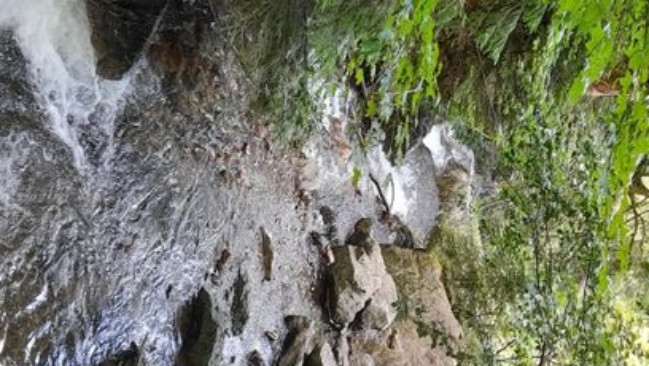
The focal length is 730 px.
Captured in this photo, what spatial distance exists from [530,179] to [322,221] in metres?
3.01

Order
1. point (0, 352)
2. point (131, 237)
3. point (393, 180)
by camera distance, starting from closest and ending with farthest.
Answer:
point (0, 352)
point (131, 237)
point (393, 180)

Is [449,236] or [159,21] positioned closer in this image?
[159,21]

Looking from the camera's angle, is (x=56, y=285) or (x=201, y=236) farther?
(x=201, y=236)

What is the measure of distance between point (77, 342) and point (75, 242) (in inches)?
28.1

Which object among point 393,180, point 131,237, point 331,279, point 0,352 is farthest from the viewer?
point 393,180

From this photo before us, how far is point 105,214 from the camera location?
5.51 meters

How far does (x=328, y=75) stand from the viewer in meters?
6.12

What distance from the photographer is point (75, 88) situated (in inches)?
214

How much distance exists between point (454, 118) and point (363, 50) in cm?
284

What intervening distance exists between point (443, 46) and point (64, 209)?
373 cm

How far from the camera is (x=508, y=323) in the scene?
5461mm

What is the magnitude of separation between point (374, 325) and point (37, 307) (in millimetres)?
3511

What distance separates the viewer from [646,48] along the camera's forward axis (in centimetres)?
325

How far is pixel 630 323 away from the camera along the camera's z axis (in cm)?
628

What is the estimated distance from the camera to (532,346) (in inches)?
202

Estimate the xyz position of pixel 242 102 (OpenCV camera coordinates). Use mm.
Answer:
(-722, -705, 6434)

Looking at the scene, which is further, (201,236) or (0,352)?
(201,236)

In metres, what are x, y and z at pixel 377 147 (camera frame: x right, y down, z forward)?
(0.62, -0.41, 8.53)

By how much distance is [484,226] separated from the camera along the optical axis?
582 centimetres

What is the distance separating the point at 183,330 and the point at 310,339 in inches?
54.5

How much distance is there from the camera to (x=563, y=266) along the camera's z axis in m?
4.94

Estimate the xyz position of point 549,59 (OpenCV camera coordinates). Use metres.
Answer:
(1.63, -0.89, 5.36)
